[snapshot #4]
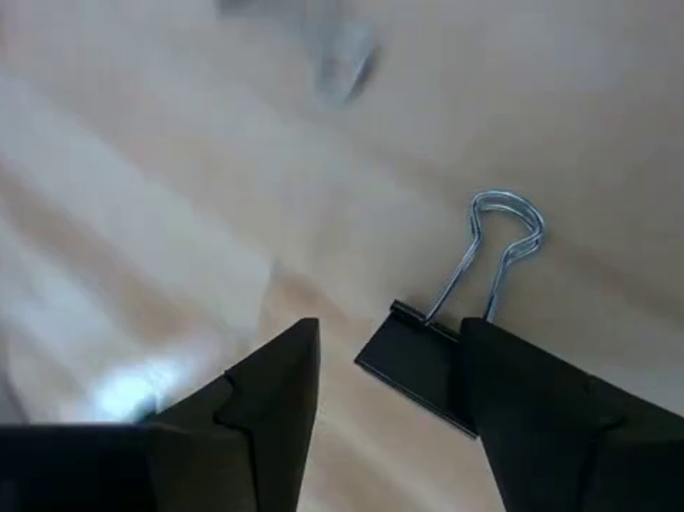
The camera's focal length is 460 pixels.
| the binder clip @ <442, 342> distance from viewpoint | 10.2 cm |
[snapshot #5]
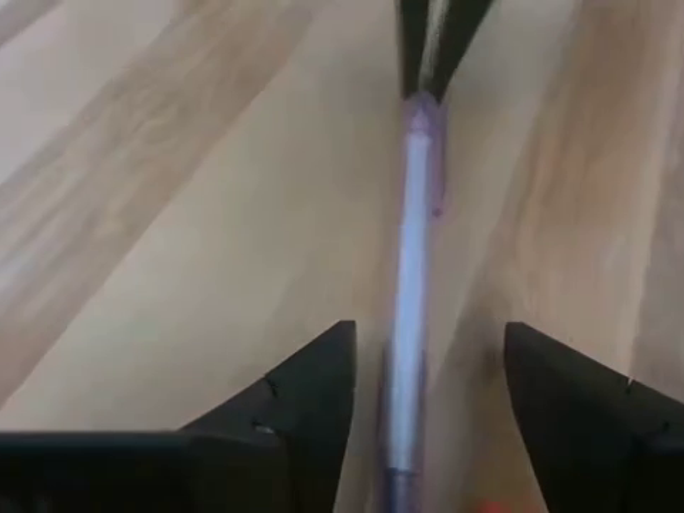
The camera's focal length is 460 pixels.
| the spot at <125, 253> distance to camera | 12.8 cm |
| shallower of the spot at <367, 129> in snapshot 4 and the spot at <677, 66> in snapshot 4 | The spot at <677, 66> in snapshot 4 |
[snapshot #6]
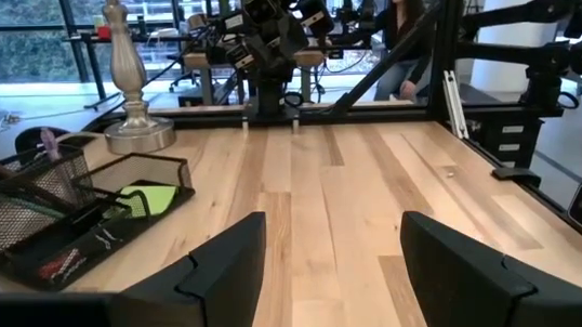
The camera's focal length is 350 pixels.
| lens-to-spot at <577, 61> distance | 69.1 cm |
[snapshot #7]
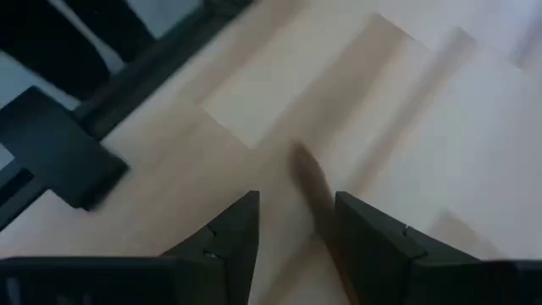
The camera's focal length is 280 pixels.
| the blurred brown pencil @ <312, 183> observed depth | 12.6 cm |
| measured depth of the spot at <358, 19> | 15.5 cm |
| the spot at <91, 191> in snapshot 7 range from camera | 11.2 cm |
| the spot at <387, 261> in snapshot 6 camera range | 34.8 cm |
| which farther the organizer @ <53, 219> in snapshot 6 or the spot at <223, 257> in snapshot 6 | The organizer @ <53, 219> in snapshot 6 |
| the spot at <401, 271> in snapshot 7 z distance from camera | 6.1 cm |
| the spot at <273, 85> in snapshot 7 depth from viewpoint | 13.9 cm |
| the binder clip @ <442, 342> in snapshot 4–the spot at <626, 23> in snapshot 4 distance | 6.7 cm |
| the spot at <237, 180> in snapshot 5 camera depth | 13.9 cm |
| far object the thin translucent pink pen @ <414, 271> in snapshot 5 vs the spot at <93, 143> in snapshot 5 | The spot at <93, 143> in snapshot 5 |
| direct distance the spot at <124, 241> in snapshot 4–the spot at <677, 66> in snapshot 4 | 14.6 cm |
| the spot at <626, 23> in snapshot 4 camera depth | 6.6 cm |
